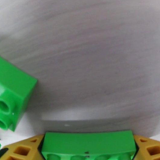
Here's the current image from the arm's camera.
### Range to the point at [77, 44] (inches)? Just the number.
2.2

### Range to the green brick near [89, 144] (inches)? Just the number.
3.0

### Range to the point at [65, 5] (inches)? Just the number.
1.9

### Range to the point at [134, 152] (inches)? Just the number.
2.7

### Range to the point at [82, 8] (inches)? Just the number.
1.9

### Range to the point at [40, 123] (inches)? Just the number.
3.3

